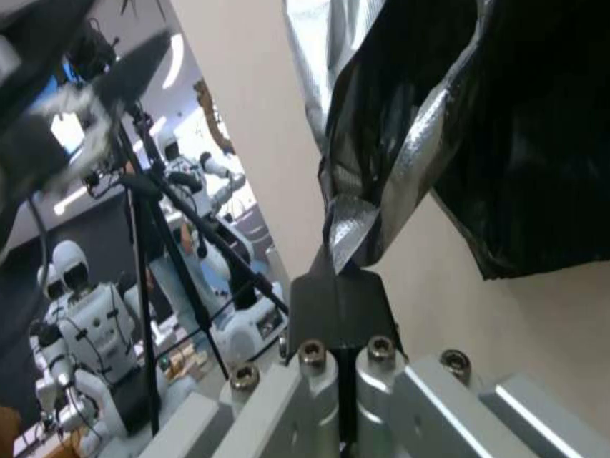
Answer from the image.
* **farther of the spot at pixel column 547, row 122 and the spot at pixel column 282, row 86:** The spot at pixel column 282, row 86
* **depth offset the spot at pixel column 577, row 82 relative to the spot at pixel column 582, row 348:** -5.3 inches
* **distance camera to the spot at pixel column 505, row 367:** 18.8 inches
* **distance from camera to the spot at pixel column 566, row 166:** 11.1 inches
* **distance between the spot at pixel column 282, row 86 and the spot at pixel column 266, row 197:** 8.1 inches
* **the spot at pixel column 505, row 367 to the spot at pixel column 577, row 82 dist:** 12.5 inches
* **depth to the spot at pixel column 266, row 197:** 28.8 inches
